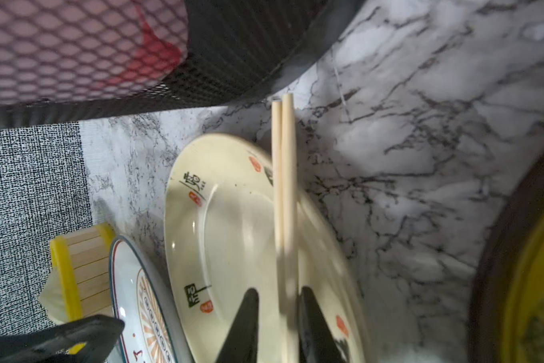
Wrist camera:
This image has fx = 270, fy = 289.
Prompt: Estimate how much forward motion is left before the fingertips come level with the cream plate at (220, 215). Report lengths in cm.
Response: 6.5 cm

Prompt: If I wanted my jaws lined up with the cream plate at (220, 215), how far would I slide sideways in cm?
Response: 3.6 cm left

